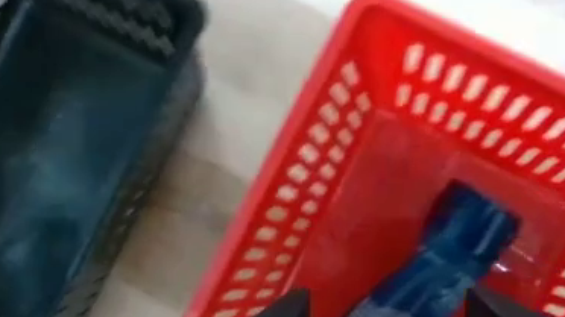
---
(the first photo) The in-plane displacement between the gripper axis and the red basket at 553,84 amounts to 4.3 centimetres to the right and 4.6 centimetres up.
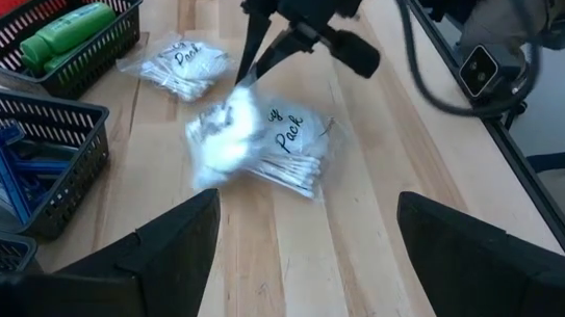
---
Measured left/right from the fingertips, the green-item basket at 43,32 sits 24.9 centimetres to the left.
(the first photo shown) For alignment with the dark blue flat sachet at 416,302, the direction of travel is right.
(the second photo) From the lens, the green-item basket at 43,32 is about 33.5 centimetres away.
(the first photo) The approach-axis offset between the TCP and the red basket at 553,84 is 4.1 centimetres.
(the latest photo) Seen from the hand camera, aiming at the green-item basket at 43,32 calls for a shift up.
